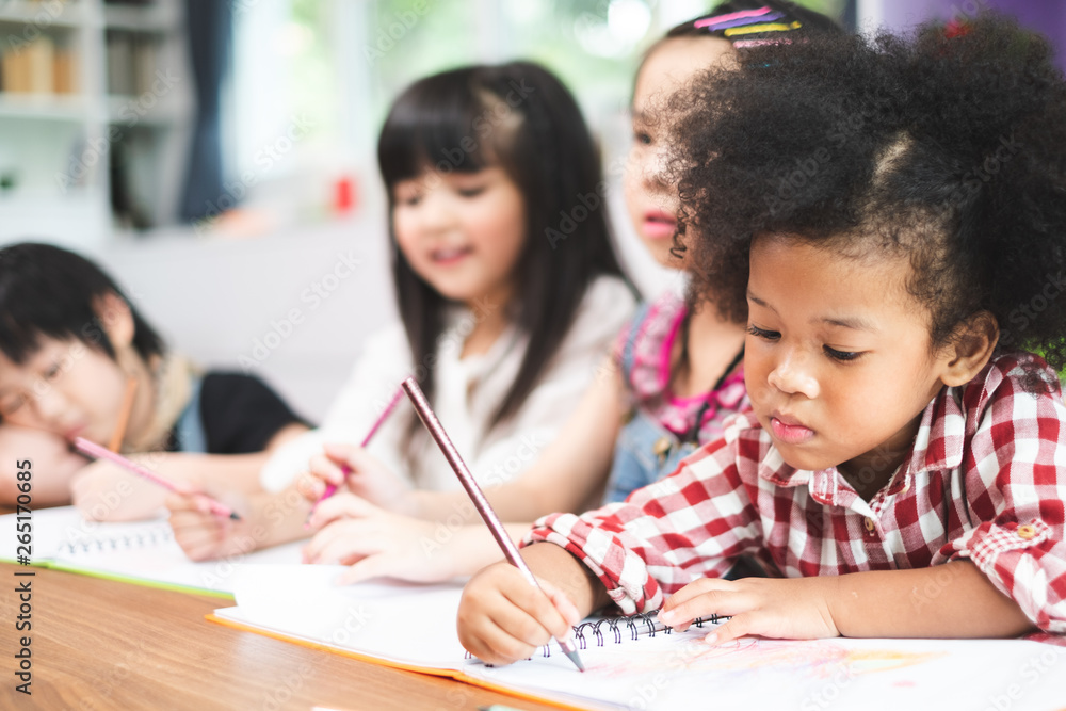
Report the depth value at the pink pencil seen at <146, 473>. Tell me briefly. The pink pencil seen at <146, 473> sits about 40.1 in away.
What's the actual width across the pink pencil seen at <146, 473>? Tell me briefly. I'd say 0.2 in.
